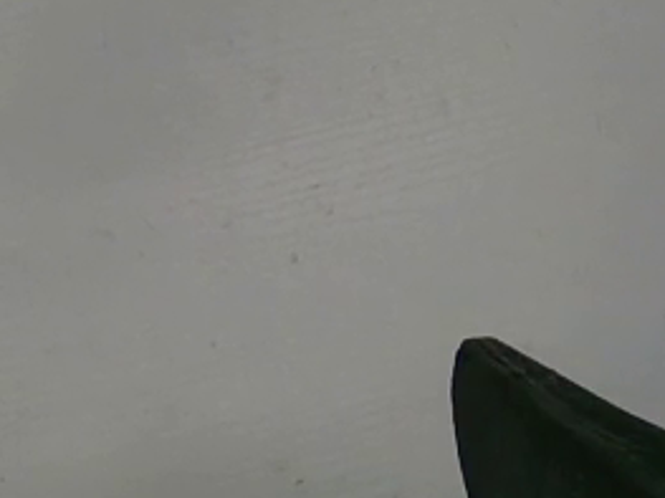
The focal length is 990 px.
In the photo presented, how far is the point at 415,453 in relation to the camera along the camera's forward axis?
0.345 metres

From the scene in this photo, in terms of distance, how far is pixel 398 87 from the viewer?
0.344 m

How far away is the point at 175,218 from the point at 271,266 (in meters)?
0.036

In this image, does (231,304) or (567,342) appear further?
(567,342)

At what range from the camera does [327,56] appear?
0.334 meters

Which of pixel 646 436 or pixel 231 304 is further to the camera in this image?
pixel 231 304

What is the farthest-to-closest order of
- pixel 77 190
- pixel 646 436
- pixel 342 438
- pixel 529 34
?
1. pixel 529 34
2. pixel 342 438
3. pixel 77 190
4. pixel 646 436

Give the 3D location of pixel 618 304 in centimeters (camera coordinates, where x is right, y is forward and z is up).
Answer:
(10.2, 37.8, -2.0)

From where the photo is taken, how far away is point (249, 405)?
1.054ft

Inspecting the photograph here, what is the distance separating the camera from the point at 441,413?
34.9 centimetres

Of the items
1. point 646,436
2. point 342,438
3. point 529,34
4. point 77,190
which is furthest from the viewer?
point 529,34

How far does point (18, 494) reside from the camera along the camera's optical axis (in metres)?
0.292

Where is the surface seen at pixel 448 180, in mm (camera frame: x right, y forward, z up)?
(39, 351, 24)

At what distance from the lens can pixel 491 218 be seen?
0.357m

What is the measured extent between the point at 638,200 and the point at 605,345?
55mm

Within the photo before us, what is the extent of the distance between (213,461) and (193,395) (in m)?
0.022

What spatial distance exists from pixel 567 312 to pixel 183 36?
6.62 inches

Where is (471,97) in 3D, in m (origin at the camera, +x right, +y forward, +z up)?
(0.047, 0.355, 0.053)

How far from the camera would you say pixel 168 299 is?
0.311m

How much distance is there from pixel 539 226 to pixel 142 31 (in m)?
0.156

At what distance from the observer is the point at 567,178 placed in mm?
370

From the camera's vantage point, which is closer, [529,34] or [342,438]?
[342,438]

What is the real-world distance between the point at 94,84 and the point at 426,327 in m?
0.138
